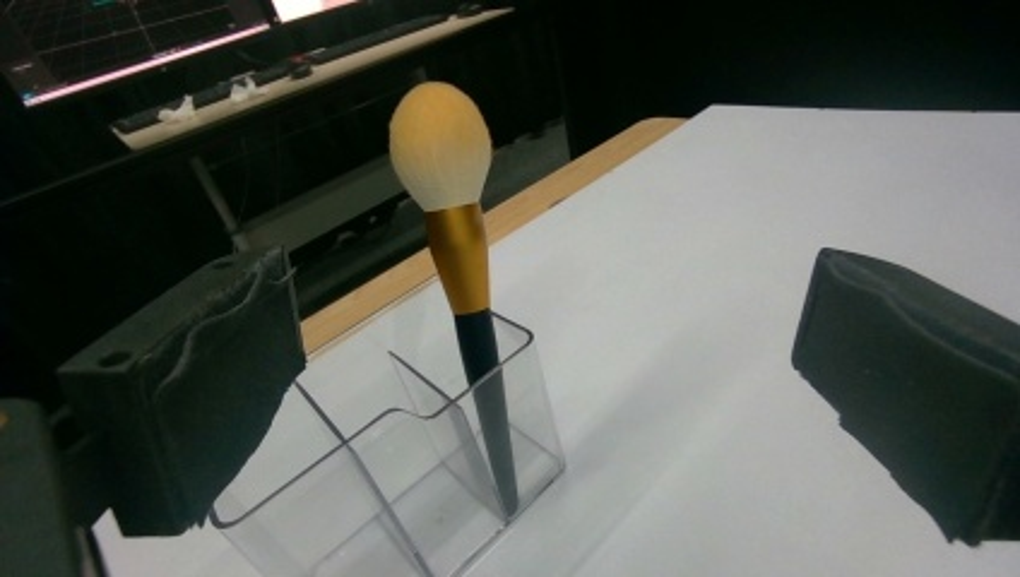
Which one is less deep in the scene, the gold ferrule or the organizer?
The organizer.
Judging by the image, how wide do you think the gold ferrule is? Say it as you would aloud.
Two centimetres.
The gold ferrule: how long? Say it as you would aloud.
Four centimetres.
